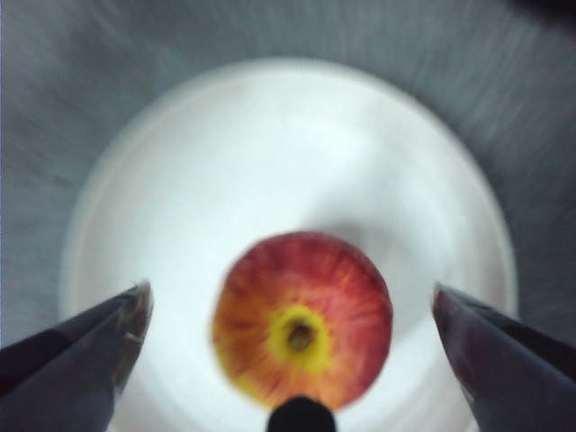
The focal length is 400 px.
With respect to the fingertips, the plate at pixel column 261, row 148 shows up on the left side of the frame.
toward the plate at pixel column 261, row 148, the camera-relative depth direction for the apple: farther
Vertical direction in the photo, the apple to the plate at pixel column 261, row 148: up.
